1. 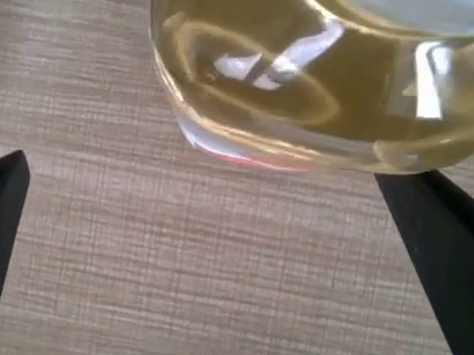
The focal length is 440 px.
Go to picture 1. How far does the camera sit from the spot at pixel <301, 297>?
8.2 inches
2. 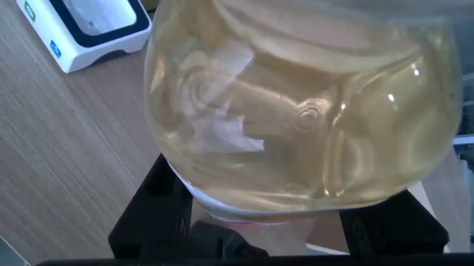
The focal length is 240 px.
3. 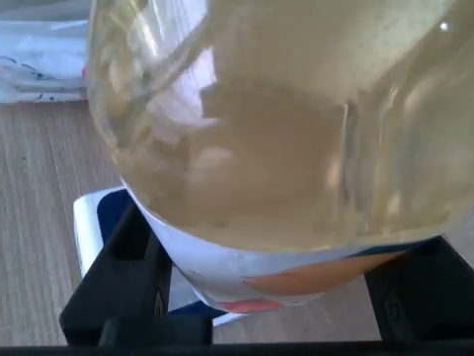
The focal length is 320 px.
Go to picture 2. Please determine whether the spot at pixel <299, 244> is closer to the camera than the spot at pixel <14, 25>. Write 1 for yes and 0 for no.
0
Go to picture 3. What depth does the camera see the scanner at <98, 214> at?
7.0 inches
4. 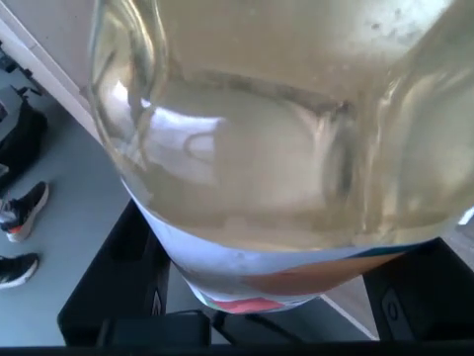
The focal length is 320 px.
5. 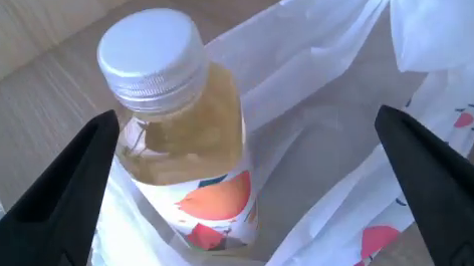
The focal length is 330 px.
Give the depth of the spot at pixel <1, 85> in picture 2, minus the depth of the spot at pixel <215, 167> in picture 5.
4.6 inches
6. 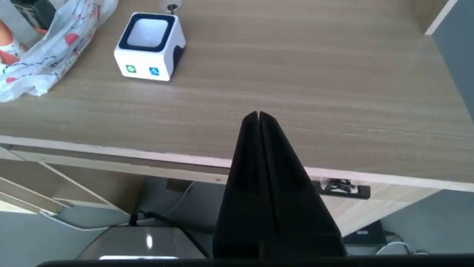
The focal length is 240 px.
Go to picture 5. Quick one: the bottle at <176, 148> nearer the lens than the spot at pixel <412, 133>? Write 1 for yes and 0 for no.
0
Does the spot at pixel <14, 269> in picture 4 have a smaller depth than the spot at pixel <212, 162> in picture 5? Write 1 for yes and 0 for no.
0
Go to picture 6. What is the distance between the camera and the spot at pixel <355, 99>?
16.8 inches
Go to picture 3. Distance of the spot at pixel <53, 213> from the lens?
8.8 inches
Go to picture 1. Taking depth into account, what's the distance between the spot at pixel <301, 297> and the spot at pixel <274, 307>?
0.5 inches
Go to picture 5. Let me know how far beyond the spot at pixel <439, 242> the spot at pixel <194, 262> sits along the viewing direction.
4.1 inches
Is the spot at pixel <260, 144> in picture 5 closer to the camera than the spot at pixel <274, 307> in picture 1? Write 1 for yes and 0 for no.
0
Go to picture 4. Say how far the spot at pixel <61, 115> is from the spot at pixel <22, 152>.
13.7 inches
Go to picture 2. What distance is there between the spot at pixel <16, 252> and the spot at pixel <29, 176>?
3.1 inches
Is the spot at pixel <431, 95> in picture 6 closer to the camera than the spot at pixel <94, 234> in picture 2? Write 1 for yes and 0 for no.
0
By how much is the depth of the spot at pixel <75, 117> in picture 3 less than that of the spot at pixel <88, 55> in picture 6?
9.5 inches
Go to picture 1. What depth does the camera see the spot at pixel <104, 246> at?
7.9 inches
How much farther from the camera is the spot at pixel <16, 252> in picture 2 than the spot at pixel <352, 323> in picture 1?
1.6 inches
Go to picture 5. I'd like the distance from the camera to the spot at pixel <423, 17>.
10.7 inches
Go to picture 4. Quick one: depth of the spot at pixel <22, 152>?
63.6 inches
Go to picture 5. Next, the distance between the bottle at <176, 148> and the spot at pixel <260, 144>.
6.4 inches
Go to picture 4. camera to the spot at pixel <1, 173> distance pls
61.6 inches
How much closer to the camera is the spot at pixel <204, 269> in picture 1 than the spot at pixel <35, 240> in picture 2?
2.2 inches
